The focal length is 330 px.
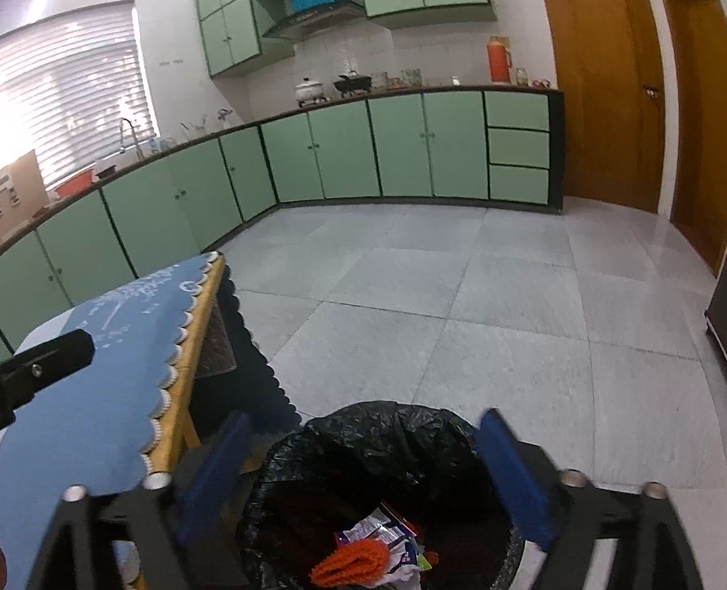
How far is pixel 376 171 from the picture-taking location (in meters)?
2.142

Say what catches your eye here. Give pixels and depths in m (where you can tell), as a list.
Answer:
- black-lined bin (391, 430): 0.419 m
- orange net (350, 562)

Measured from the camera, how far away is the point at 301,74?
2.404 m

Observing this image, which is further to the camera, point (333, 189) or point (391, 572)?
point (333, 189)

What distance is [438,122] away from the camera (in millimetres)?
1768

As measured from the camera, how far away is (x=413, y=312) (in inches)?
45.26

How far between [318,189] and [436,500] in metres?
2.346

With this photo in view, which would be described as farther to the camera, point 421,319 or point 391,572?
point 421,319

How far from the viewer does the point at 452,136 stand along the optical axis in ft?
5.839

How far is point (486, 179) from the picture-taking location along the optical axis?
6.049ft

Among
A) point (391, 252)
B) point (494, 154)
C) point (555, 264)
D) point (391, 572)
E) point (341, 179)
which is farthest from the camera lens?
point (341, 179)

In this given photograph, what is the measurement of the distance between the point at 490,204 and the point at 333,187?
3.717 ft

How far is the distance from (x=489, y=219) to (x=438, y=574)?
1782 mm

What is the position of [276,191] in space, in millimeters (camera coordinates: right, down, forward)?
(-723, -879, 2594)

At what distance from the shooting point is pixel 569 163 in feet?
6.382

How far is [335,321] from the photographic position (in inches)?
46.22

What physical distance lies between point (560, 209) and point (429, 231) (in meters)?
0.883

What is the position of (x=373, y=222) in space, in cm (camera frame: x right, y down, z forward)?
(6.1, -44.8, 196.7)
